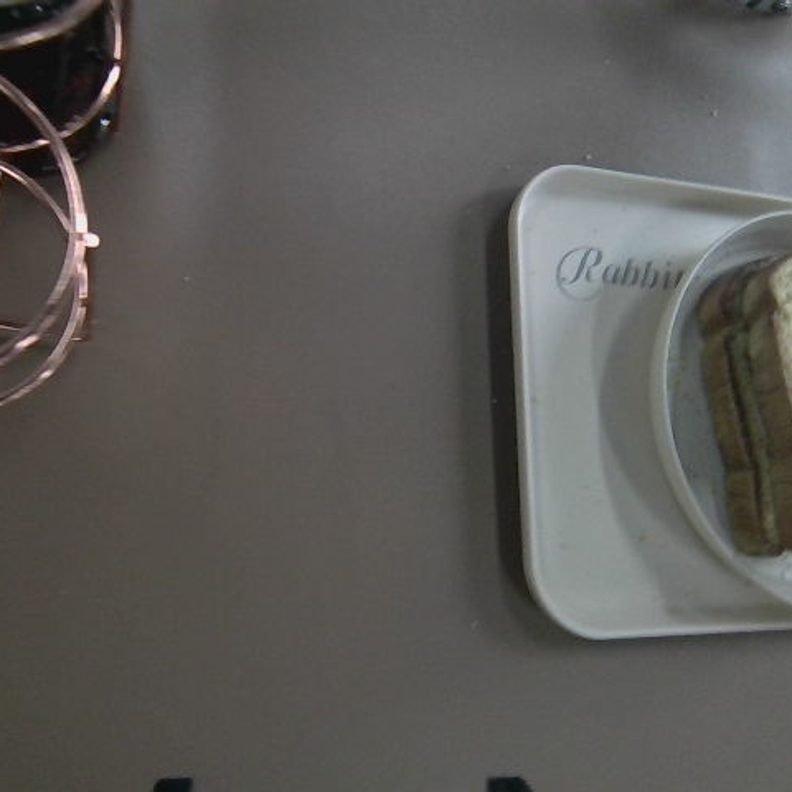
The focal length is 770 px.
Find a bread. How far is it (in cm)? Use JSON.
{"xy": [756, 312], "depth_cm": 34.5}
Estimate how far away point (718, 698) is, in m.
0.362
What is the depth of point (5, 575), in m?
0.285
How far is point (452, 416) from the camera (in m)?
0.342
